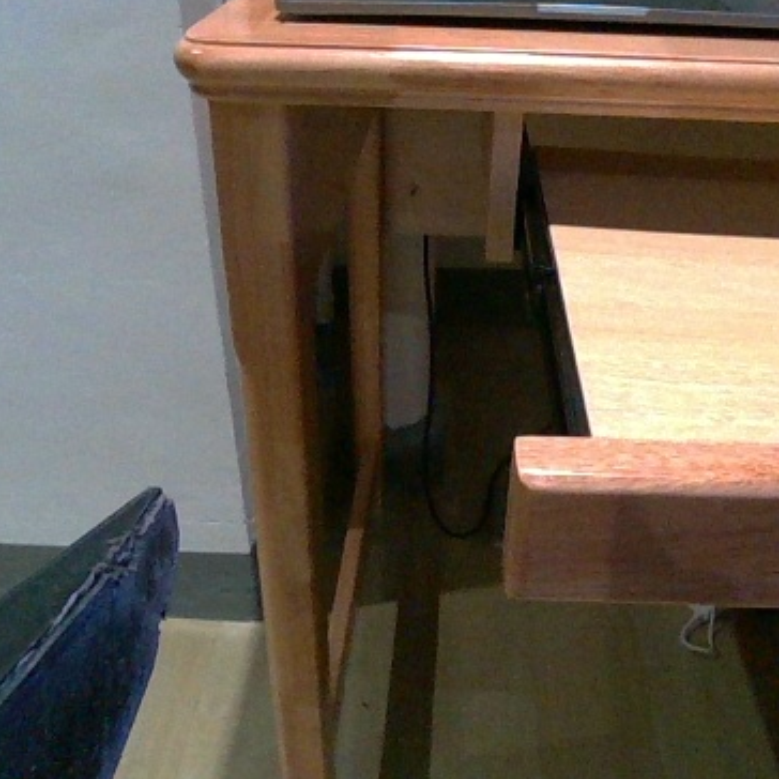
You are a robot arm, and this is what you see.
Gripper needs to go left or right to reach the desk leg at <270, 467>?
Left, as far as I can tell.
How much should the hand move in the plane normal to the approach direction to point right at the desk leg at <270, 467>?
It's 107 mm to the left and 243 mm down in the gripper's frame.
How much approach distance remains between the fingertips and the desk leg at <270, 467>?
About 324 mm.
